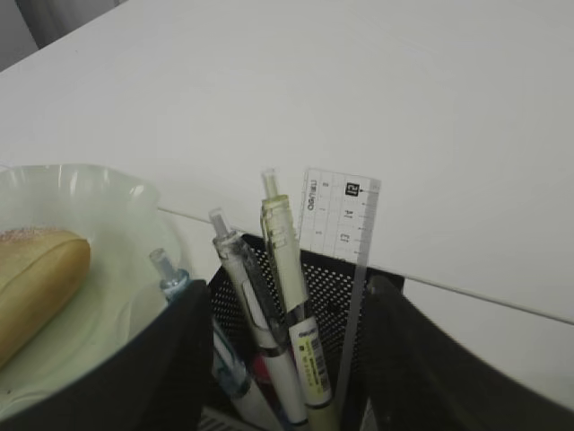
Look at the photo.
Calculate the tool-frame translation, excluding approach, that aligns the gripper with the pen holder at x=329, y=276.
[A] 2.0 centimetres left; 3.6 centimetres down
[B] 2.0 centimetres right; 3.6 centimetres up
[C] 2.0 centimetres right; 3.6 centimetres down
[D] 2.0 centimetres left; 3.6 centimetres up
C

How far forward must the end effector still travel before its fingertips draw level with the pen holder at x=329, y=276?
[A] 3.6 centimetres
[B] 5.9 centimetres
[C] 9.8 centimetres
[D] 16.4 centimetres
B

